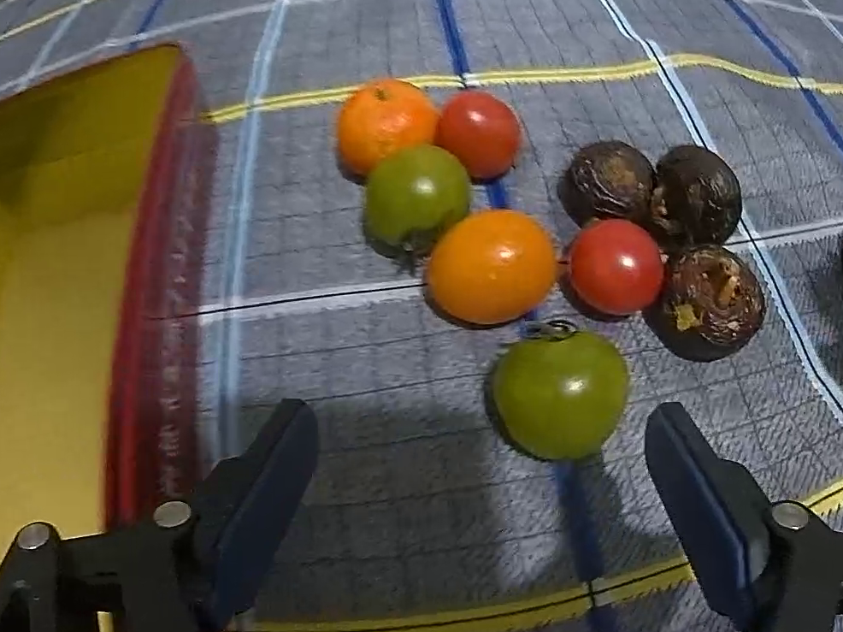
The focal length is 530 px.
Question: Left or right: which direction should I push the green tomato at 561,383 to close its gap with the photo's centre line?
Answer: left

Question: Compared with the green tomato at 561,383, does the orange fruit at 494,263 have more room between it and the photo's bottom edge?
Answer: yes

